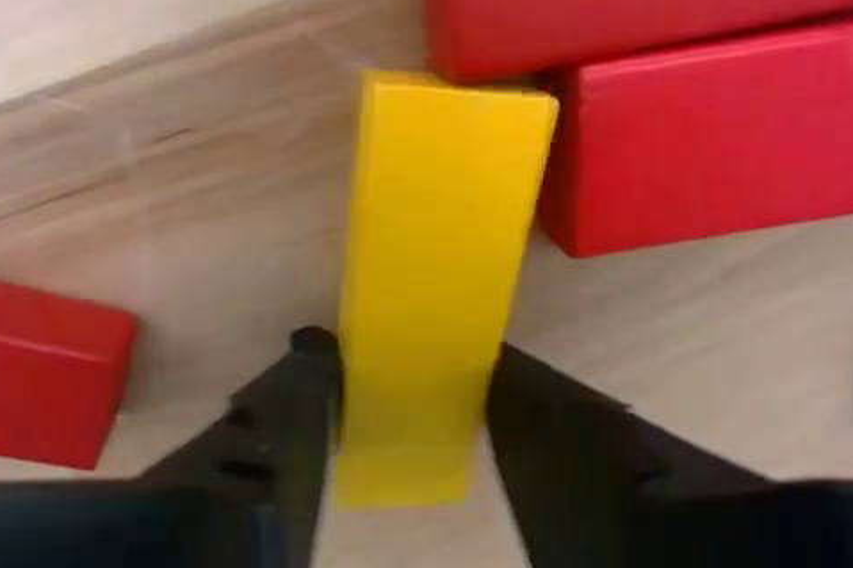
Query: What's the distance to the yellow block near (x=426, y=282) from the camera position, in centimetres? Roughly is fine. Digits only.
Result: 8
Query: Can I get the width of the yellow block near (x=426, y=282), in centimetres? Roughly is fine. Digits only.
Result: 2
